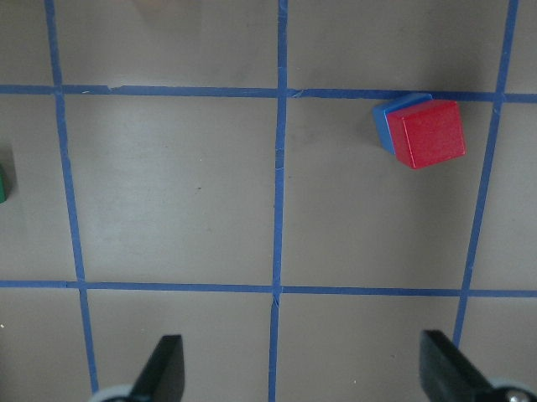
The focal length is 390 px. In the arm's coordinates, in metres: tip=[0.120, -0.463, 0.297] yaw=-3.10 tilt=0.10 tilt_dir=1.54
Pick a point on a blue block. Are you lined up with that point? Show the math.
Blue block: pixel (411, 100)
Spot straight below the gripper: (282, 195)
Offset right in the image ≈ 0.127 m
Offset up in the image ≈ 0.105 m
Image right, in the arm's axes = (cos(yaw), sin(yaw)) = (cos(-3.10), sin(-3.10)) = (-0.999, -0.042)
Image up, in the arm's axes = (-sin(yaw), cos(yaw)) = (0.042, -0.999)
Move = offset right × image right + offset up × image up = 0.127 × (-0.999, -0.042) + 0.105 × (0.042, -0.999) = (-0.122, -0.110) m
Goal = tip + move = (0.120, -0.463) + (-0.122, -0.110) = (-0.002, -0.573) m
Length of the move = √((-0.122)² + (-0.110)²) = 0.164 m
Lined up (within 0.02 m)? 0.164 ≥ 0.02, so no
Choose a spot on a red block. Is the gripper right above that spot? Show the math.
Red block: pixel (425, 130)
Spot straight below the gripper: (282, 195)
Offset right in the image ≈ 0.124 m
Offset up in the image ≈ 0.077 m
Image right, in the arm's axes = (cos(yaw), sin(yaw)) = (cos(-3.10), sin(-3.10)) = (-0.999, -0.042)
Image up, in the arm's axes = (-sin(yaw), cos(yaw)) = (0.042, -0.999)
Move = offset right × image right + offset up × image up = 0.124 × (-0.999, -0.042) + 0.077 × (0.042, -0.999) = (-0.121, -0.082) m
Goal = tip + move = (0.120, -0.463) + (-0.121, -0.082) = (-0.001, -0.545) m
Length of the move = √((-0.121)² + (-0.082)²) = 0.146 m
Lined up (within 0.02 m)? 0.146 ≥ 0.02, so no
